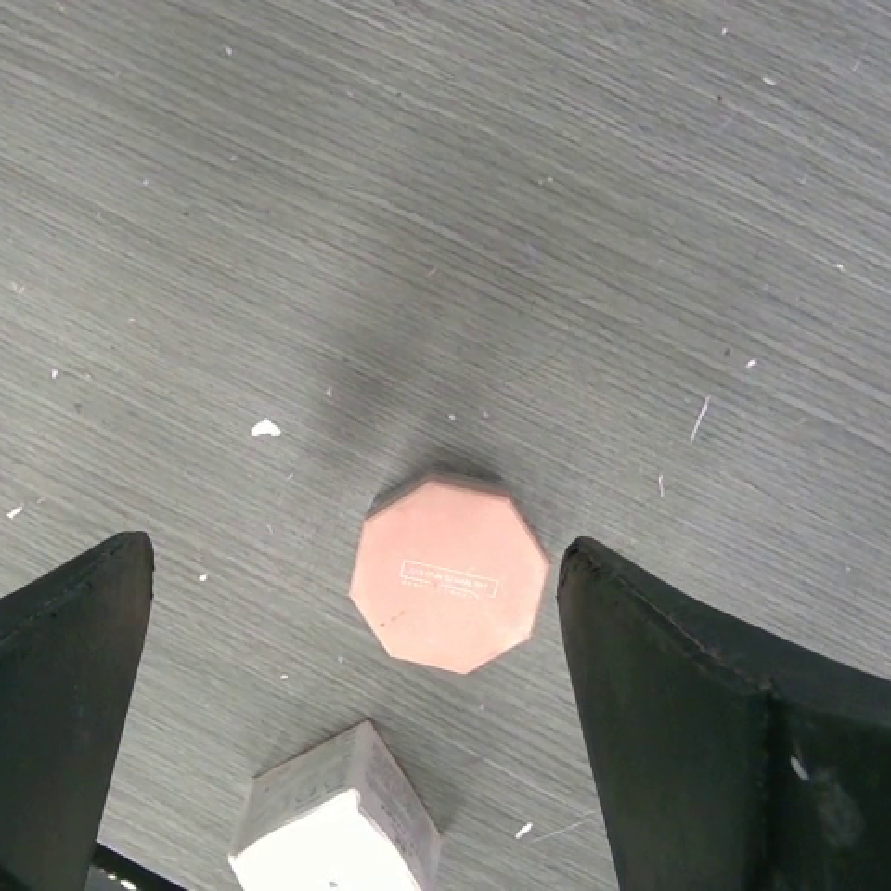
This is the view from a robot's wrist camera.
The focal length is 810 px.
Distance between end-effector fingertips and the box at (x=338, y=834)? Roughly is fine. Roughly 16 cm.
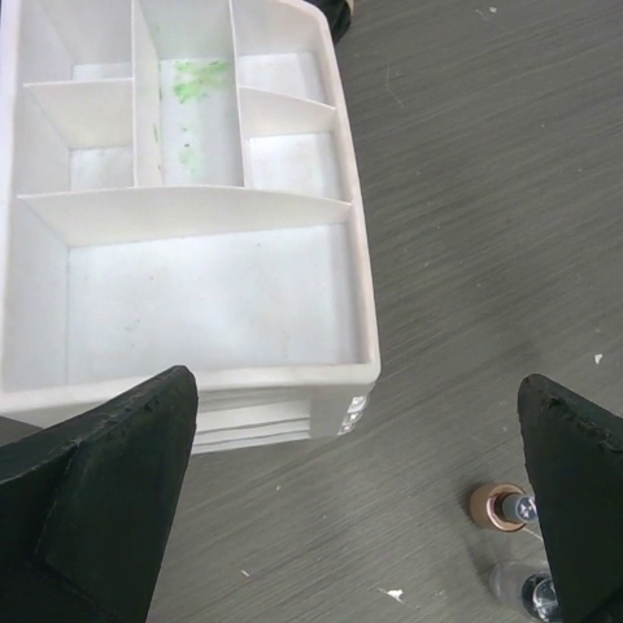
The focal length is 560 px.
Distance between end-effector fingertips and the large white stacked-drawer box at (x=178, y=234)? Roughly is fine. Roughly 20 cm.
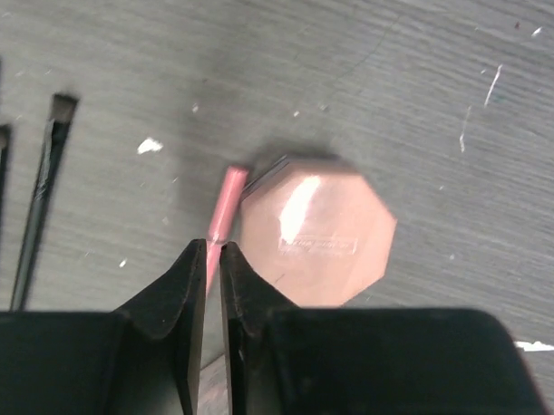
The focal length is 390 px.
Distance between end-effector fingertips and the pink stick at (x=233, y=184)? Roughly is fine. Roughly 4 cm.
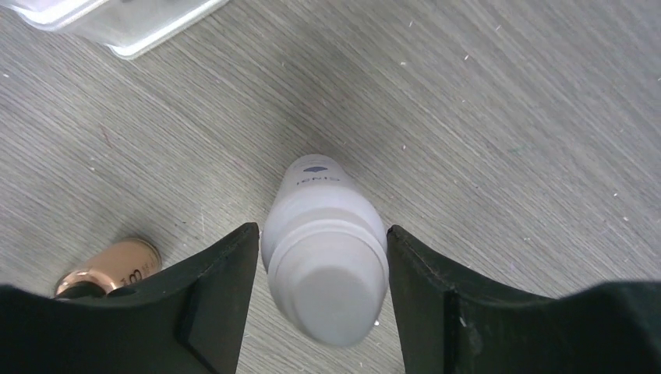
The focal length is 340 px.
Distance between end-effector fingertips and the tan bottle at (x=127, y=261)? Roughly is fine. Roughly 13 cm.
